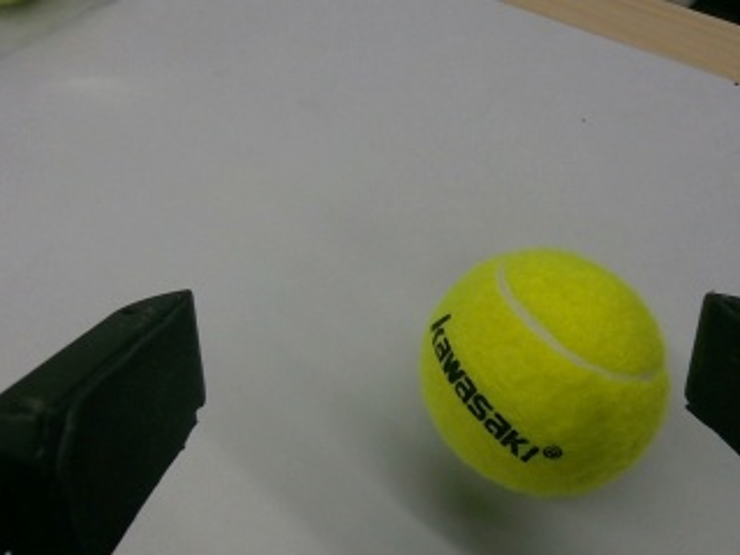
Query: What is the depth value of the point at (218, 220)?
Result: 22.3 centimeters.
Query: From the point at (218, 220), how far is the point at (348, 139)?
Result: Somewhere around 7.2 centimeters.
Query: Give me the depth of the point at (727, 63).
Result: About 26.7 centimeters from the camera.
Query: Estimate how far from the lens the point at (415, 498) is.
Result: 15.6 centimeters or so.
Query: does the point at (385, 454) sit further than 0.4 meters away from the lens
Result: no
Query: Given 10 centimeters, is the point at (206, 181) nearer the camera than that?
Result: no
